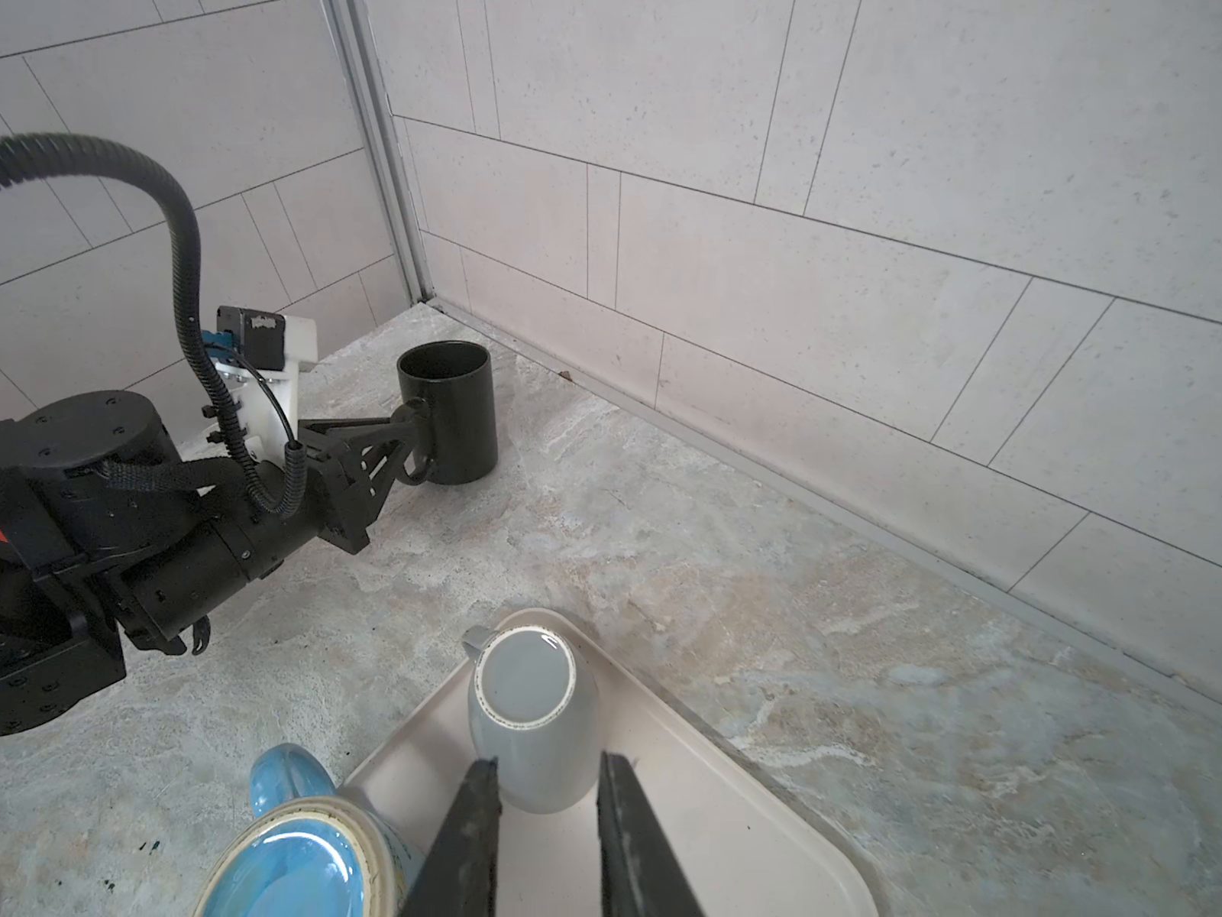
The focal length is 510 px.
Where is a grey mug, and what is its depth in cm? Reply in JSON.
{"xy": [530, 715], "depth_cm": 25.0}
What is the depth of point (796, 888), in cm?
28.1
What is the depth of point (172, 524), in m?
0.252
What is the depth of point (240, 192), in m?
0.558
